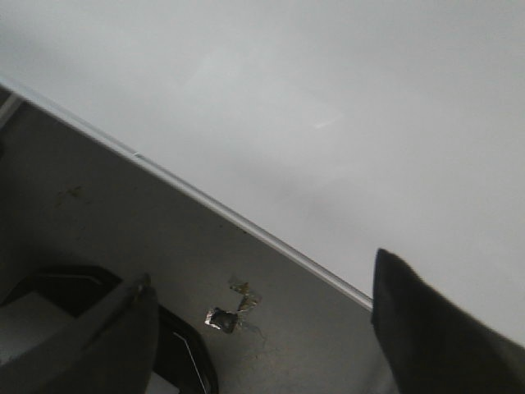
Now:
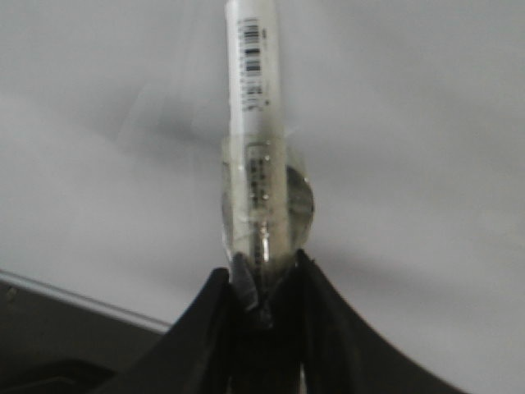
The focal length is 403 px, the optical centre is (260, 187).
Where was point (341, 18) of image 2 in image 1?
[455, 53]
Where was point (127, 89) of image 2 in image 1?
[316, 59]
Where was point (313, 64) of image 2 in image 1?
[432, 72]
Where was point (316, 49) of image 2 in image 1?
[436, 65]
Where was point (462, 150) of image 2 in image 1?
[495, 138]
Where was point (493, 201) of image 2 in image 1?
[503, 171]
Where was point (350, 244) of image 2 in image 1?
[411, 183]
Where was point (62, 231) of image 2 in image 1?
[215, 137]
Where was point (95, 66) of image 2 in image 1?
[304, 42]
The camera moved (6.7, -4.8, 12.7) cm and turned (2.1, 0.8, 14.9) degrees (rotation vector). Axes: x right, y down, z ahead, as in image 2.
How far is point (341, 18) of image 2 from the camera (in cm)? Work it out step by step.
In image 1: (455, 53)
Lens distortion: small
With the camera's turn undone = (455, 53) rotated by (-2.1, -0.8, -14.9) degrees = (407, 26)
Shift in x = 407 - 341 = 66 px
Pixels from centre = 407 - 260 = 147 px
Depth = (focal length * move right - pixels from centre * move ahead) / shift = (403 * 6.7 - 147 * 12.7) / 66 = (2700.1 - 1866.9) / 66 = 833.2 / 66 = 12.6 cm
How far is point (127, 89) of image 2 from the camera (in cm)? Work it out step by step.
In image 1: (316, 59)
Lens distortion: small
With the camera's turn undone = (316, 59) rotated by (-2.1, -0.8, -14.9) degrees = (277, 66)
Shift in x = 277 - 127 = 150 px
Pixels from centre = 277 - 260 = 17 px
Depth = (focal length * move right - pixels from centre * move ahead) / shift = (403 * 6.7 - 17 * 12.7) / 150 = (2700.1 - 215.9) / 150 = 2484.2 / 150 = 16.6 cm
